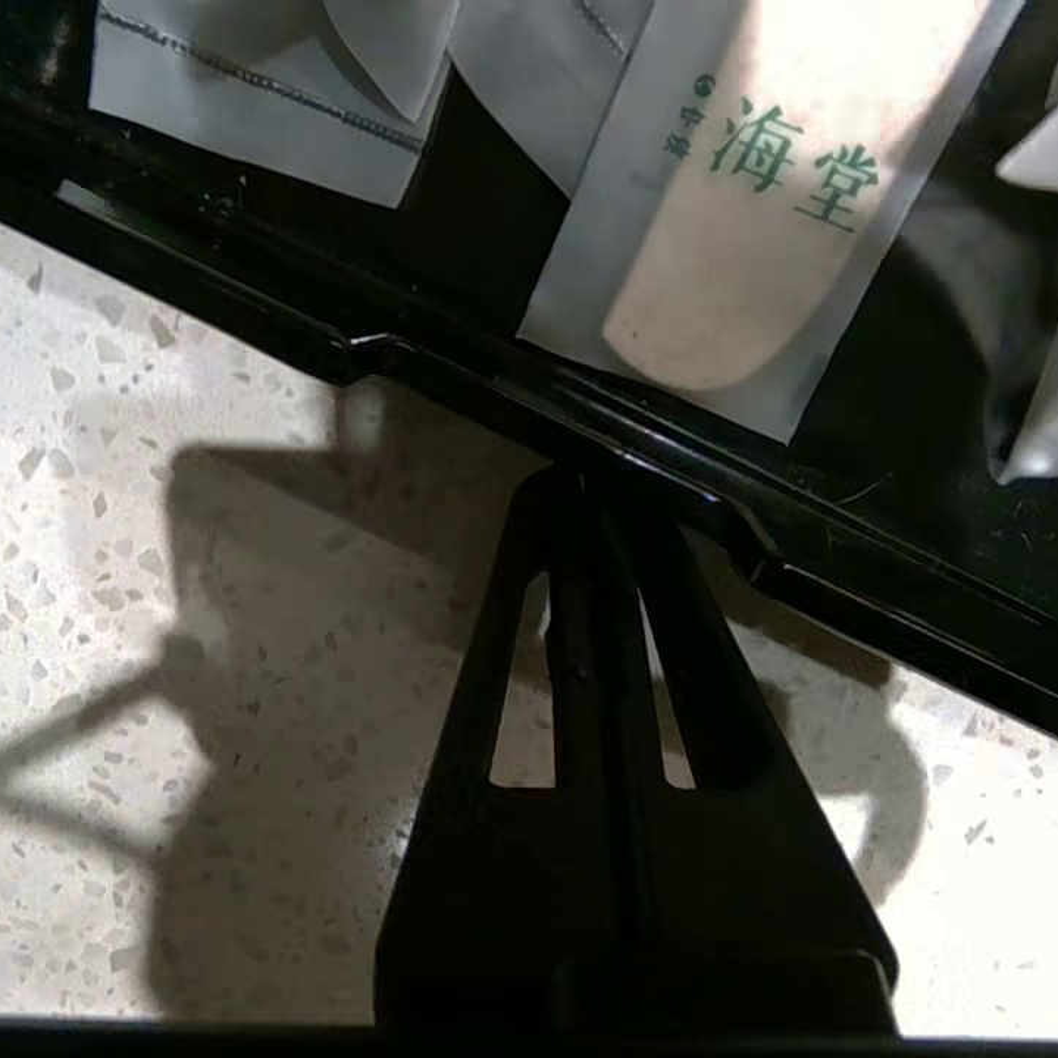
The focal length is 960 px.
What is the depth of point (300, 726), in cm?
16.4
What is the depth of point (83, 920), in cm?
17.7
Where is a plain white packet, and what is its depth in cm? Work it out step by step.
Location: (240, 75)
Opposite edges: (90, 102), (437, 102)
Size in the image = 437 − 90 = 347 px
Real size ≈ 5.1 cm
Depth = focal length × real size / size in the image = 960 × 5.1 / 347 = 14.1 cm
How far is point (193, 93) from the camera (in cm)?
13.5
